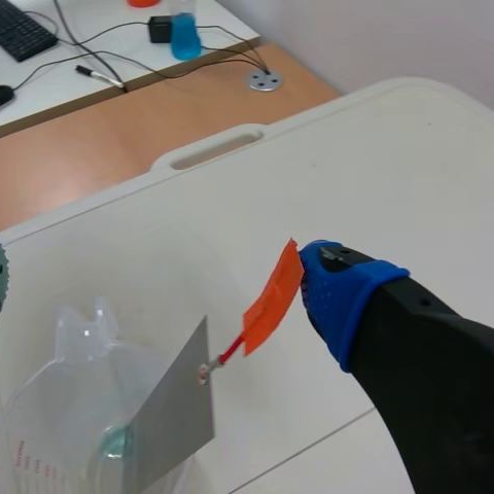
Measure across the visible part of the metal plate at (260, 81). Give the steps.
Real size: about 7.3 cm
Edges: (246, 80), (282, 80)
Size in the image = 282 - 246 = 36 px
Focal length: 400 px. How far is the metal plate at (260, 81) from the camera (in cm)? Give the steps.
Distance from the camera = focal length * real size / size in the image = 400 * 7.3 / 36 = 81.1 cm
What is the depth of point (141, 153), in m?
0.74
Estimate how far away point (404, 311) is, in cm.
7.8
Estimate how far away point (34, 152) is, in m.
0.76
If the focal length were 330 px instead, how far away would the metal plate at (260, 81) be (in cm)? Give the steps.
Distance from the camera = focal length * real size / size in the image = 330 * 7.3 / 36 = 66.9 cm
